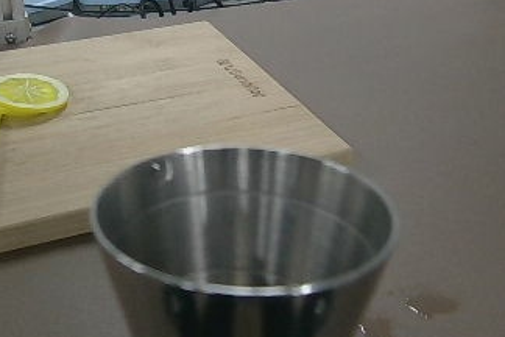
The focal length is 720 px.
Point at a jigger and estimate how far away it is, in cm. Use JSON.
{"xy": [245, 255], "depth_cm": 13.7}
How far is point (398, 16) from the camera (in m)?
0.718
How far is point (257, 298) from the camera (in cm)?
9.9
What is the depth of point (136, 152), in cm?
46.0
